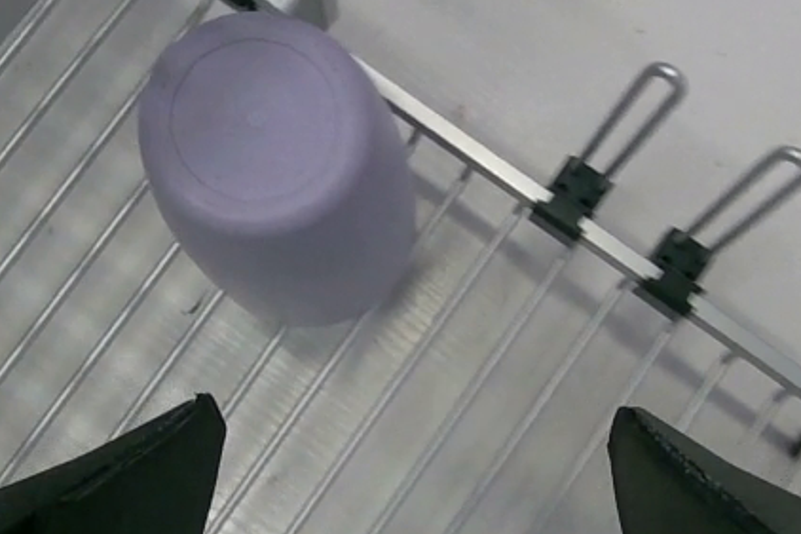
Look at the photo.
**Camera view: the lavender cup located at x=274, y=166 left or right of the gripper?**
left

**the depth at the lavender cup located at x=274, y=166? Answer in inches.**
approx. 6.5 inches

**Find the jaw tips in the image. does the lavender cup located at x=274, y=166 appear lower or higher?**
higher

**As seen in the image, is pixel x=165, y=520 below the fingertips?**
yes

